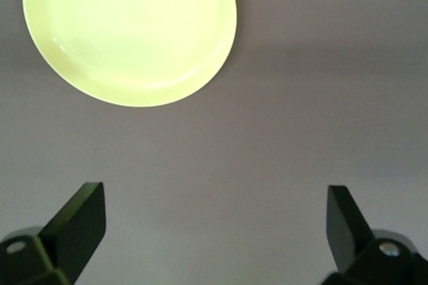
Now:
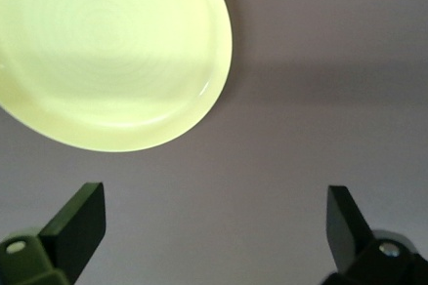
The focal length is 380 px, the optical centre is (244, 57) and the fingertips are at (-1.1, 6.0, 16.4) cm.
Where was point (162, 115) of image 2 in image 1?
[175, 79]
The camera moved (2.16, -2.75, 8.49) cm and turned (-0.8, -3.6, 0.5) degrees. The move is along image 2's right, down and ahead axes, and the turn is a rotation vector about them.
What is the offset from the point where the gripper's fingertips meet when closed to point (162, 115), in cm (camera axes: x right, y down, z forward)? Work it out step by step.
In image 1: (175, 79)
Lens distortion: small
With the camera's turn undone = (175, 79) rotated by (0.8, 3.6, -0.5) degrees = (200, 74)
Parallax in y = 74 − 115 = -41 px
Pixels from centre = 74 − 57 = 17 px
Depth = (focal length × move down − pixels from centre × move ahead) / parallax = (380 × (-2.75) − 17 × 8.49) / (-41) = (-1045 − 144.33) / (-41) = -1189.33 / (-41) = 29.0 cm
Right of the camera = (x − centre x) × depth / focal length = (162 − 244) × 29.0 / 380 = -6.3 cm
Down from the camera = (y − centre y) × depth / focal length = (115 − 57) × 29.0 / 380 = 4.4 cm
Offset = (right, down, depth) − fingertips = (-6.3, 4.4, 29.0) − (-1.1, 6.0, 16.4) = (-5.2, -1.6, 12.6) cm
Between the fingers? no
